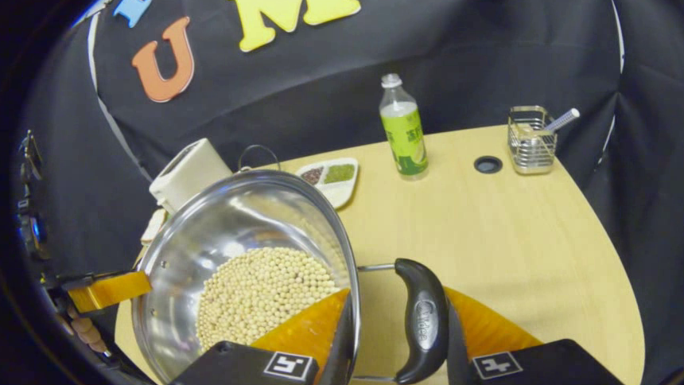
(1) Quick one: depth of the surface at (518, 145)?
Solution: 34 cm
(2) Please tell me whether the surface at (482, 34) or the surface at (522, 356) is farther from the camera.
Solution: the surface at (482, 34)
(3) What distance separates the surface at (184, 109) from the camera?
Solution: 73 cm
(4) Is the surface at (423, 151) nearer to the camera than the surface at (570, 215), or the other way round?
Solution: the surface at (570, 215)
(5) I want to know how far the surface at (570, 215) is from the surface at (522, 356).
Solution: 35 cm
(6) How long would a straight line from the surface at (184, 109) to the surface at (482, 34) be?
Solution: 95 cm
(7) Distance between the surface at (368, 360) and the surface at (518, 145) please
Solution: 43 cm
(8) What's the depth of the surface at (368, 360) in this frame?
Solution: 24 cm
